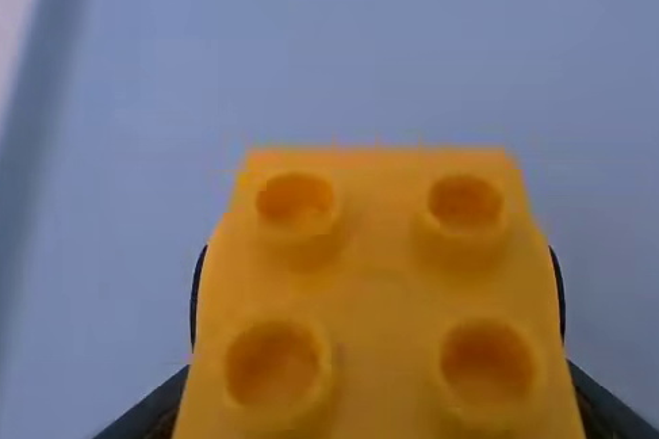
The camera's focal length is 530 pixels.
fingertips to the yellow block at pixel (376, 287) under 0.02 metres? No
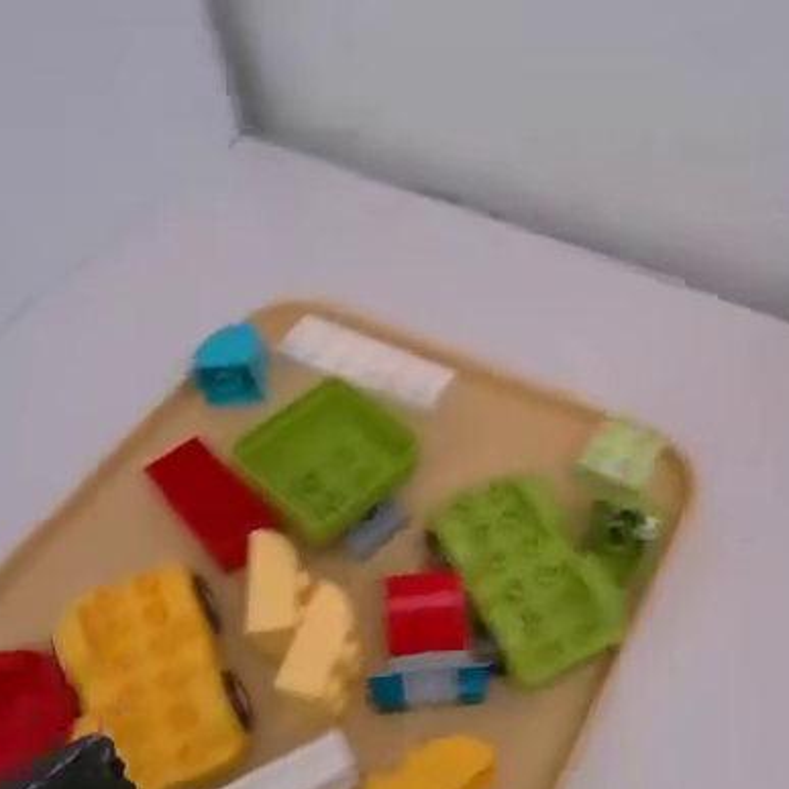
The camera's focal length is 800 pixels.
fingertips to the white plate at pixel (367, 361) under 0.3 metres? No
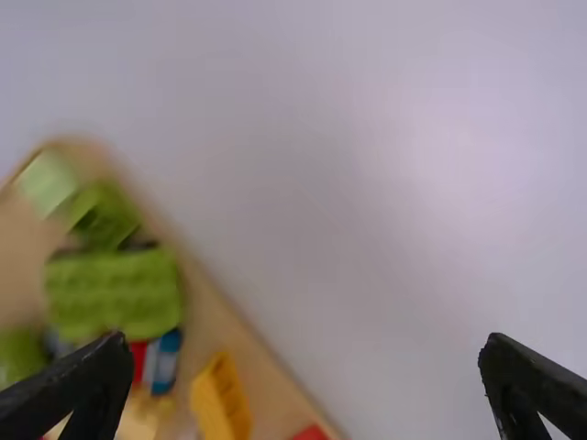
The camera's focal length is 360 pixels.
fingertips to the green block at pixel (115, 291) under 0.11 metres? No
